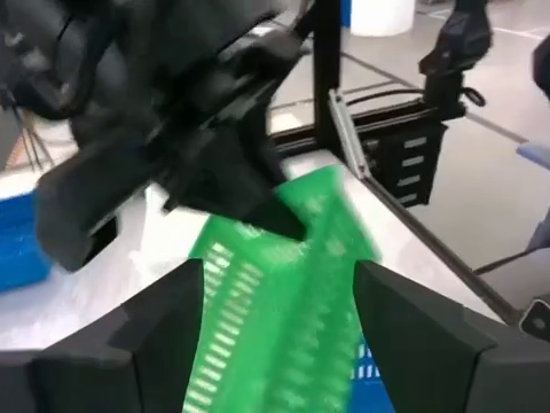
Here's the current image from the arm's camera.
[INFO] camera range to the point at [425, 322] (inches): 2.9
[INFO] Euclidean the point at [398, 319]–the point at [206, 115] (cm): 12.7
